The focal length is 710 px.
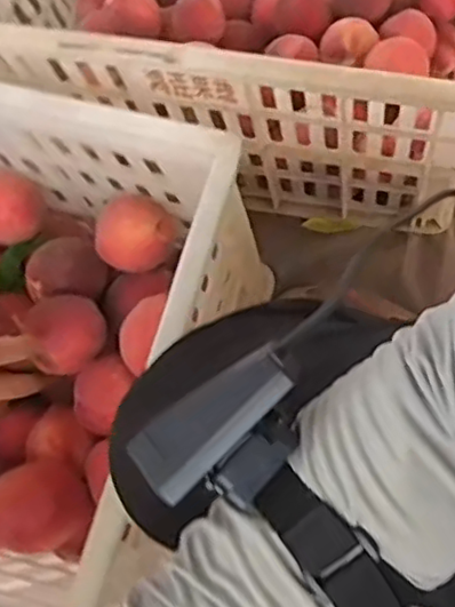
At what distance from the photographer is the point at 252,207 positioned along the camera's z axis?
78.9 centimetres

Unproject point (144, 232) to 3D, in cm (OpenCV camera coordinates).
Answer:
(-6.8, -6.1, 61.8)

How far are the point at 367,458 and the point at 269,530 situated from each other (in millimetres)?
46

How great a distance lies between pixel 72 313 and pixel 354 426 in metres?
0.38

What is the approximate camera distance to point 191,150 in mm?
524

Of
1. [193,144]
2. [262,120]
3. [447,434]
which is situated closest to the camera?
[447,434]

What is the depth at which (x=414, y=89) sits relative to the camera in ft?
1.66

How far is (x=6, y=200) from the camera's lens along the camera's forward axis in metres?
0.67

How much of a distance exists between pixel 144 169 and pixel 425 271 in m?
0.34

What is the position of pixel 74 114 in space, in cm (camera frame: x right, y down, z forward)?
(-11.0, -14.0, 53.7)

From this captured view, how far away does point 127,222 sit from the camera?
1.999 feet

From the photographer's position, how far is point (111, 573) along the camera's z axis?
0.46 m

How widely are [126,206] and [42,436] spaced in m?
0.21

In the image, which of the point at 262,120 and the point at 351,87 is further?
the point at 262,120

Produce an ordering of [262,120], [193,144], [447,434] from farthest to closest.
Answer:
[262,120], [193,144], [447,434]

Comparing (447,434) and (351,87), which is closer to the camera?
(447,434)

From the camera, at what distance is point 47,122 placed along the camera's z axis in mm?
554

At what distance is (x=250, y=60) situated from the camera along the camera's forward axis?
528mm

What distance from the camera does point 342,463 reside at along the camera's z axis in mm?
259

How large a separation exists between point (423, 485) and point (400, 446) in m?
0.02

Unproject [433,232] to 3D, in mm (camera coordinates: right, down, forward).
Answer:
(231, -80, 768)

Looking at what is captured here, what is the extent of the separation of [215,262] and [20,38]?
0.745 ft
